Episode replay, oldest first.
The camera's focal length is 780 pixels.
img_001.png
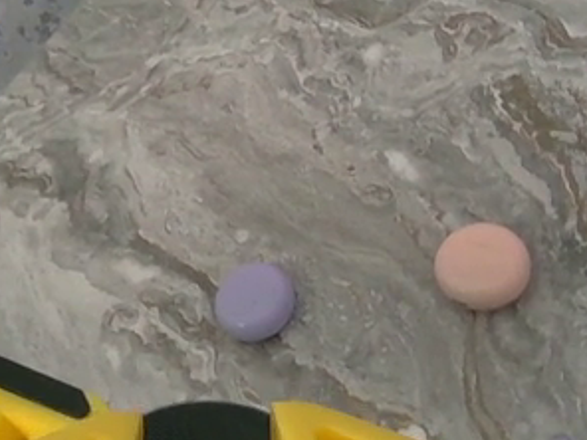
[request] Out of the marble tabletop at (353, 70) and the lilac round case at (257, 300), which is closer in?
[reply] the lilac round case
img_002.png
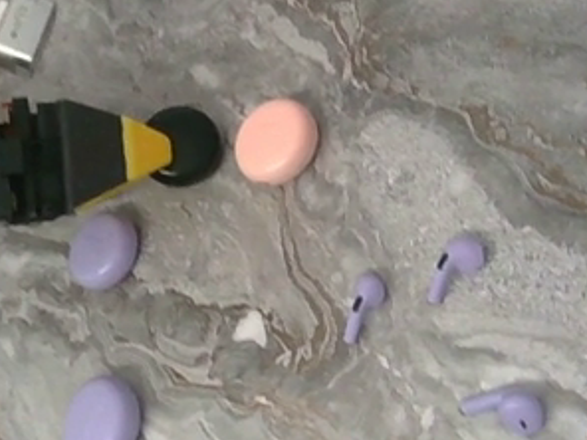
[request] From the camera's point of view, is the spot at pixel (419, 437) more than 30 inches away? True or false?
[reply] false
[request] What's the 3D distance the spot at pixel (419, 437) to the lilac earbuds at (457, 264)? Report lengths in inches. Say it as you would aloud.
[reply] three inches
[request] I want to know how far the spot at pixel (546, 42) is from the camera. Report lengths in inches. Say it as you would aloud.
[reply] fifteen inches
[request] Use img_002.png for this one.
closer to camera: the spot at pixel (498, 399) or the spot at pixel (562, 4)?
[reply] the spot at pixel (498, 399)
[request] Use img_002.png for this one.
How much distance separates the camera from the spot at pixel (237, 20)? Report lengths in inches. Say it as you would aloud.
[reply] twenty inches
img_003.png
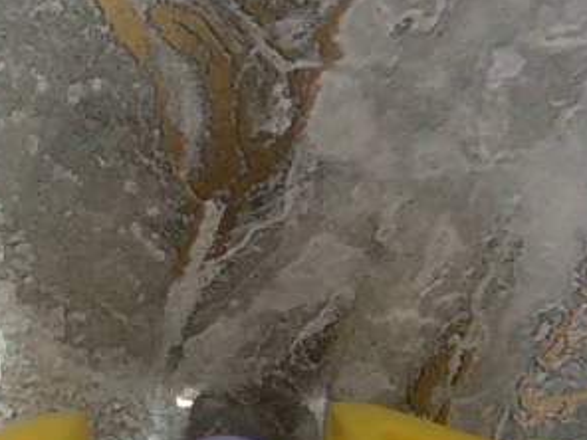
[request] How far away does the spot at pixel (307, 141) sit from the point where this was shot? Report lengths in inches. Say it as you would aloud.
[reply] three inches
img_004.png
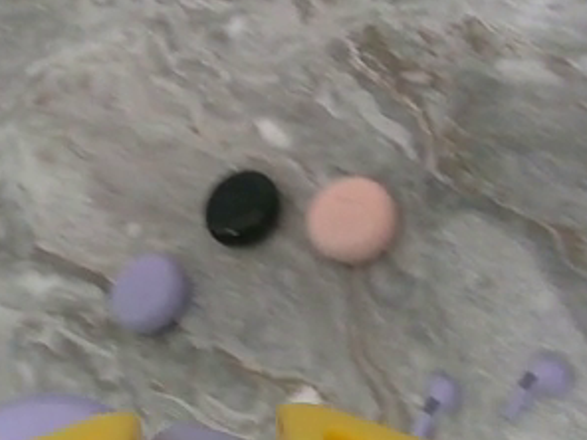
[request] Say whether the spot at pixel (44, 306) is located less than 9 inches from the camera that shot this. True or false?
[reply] false
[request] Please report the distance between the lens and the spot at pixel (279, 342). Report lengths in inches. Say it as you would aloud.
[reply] seventeen inches
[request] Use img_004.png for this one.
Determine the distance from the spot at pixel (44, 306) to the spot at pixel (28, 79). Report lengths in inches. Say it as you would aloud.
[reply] nine inches
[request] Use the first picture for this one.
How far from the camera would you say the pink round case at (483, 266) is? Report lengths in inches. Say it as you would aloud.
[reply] seventeen inches
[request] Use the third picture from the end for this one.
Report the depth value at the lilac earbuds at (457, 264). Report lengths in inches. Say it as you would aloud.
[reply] fourteen inches
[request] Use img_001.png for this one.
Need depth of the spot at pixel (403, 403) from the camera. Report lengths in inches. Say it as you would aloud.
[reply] seventeen inches
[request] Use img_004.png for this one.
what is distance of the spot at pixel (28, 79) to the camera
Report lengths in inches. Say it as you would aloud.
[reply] twenty-six inches
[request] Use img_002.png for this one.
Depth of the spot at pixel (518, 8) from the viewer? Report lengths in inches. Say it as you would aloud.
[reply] fifteen inches
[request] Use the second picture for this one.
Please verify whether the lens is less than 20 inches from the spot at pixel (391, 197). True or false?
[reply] true
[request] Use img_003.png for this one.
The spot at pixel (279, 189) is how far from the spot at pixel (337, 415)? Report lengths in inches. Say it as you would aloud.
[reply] one inch
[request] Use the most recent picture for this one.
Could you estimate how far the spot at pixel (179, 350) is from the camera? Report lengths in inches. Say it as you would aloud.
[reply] eighteen inches
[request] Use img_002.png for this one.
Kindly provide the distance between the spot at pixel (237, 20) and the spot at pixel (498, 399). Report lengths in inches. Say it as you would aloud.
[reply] eleven inches
